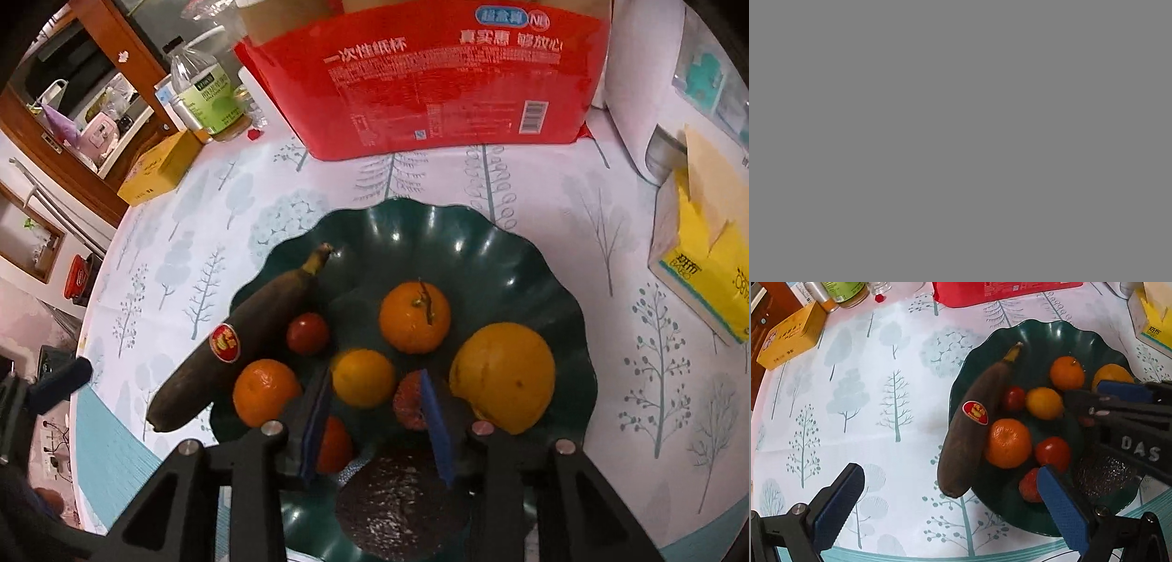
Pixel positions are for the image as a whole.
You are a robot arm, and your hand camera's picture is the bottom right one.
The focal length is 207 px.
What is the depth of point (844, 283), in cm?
29.8
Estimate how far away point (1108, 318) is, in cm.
24.0
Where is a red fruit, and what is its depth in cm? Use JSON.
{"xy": [1028, 485], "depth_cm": 15.9}
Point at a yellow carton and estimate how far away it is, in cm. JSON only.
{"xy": [787, 341], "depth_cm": 29.8}
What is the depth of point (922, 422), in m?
0.230
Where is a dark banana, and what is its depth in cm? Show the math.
Pixel: (973, 421)
Edges: (955, 410), (992, 423)
Size in pixels = sqrt((992 - 955)^2 + (423 - 410)^2) = 39 px
True size: about 3.3 cm
Depth = focal length * true size / size in pixels = 207 * 3.3 / 39 = 17.5 cm
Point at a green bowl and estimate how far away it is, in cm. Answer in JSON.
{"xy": [1043, 337], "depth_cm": 22.5}
